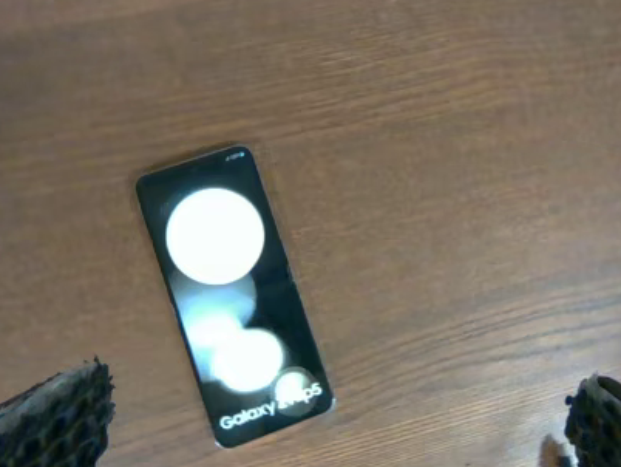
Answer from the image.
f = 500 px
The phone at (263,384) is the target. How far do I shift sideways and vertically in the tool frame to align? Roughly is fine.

Move 5 cm to the left and 14 cm down.

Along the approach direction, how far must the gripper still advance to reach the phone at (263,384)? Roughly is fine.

Still 15 cm.

